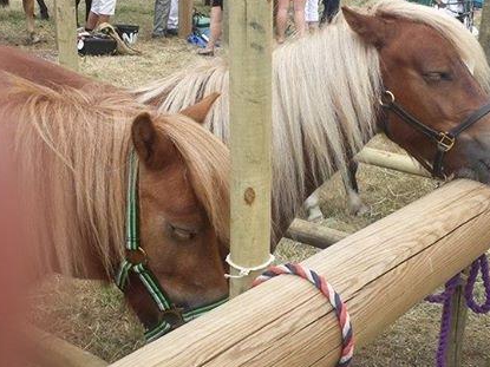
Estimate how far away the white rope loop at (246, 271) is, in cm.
137.4
